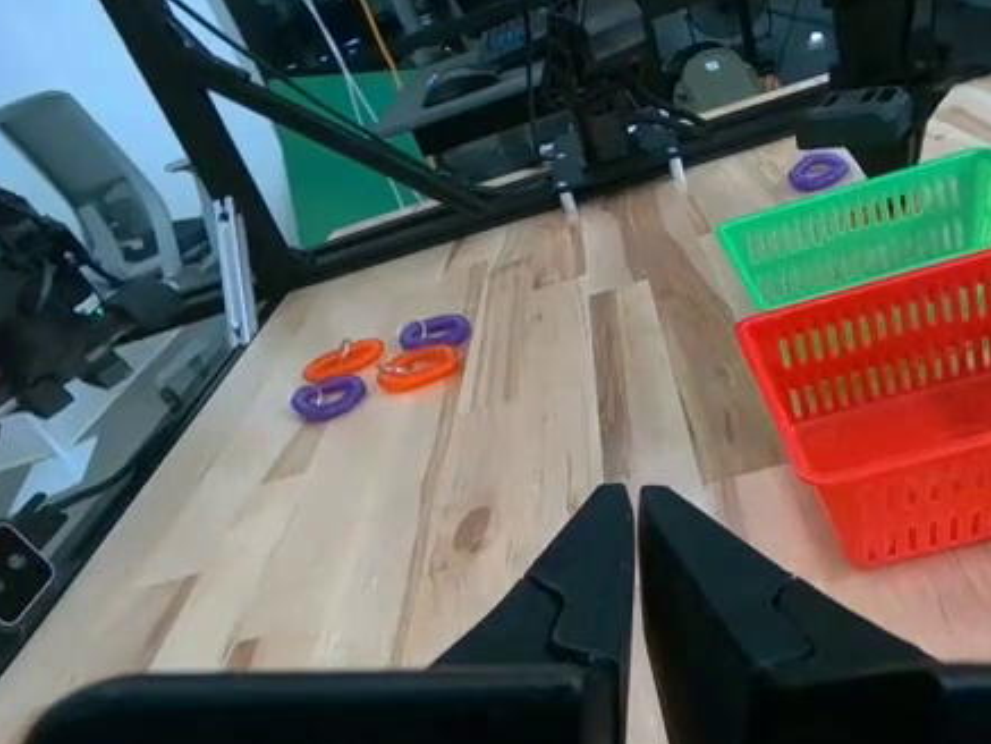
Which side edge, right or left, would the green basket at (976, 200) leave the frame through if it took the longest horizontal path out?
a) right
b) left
b
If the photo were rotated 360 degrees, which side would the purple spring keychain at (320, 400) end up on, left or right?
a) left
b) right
a
